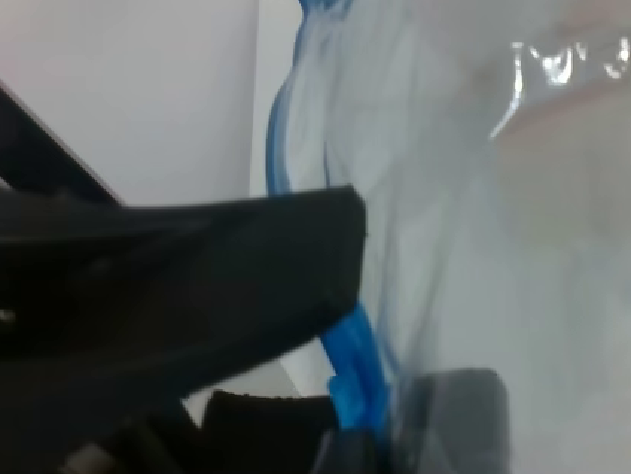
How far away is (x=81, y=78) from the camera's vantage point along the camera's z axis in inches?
30.97

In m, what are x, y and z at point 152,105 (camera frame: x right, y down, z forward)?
(-0.142, -0.115, 0.808)

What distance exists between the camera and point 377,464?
4.05 inches

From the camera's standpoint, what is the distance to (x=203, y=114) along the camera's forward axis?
81.8 centimetres

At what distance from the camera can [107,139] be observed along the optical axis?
2.679ft

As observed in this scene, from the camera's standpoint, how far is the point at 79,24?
0.768 metres

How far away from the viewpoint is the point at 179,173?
843 mm

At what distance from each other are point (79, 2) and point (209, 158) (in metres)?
0.172

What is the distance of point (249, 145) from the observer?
839mm

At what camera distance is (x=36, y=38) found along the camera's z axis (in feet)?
2.513

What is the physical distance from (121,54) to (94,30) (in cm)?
2.8

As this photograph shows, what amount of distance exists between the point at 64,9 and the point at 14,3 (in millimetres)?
38

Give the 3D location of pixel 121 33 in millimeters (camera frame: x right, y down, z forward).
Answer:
(-162, -170, 776)

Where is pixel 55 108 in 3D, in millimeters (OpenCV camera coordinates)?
(-222, -110, 795)

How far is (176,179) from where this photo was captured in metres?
0.846
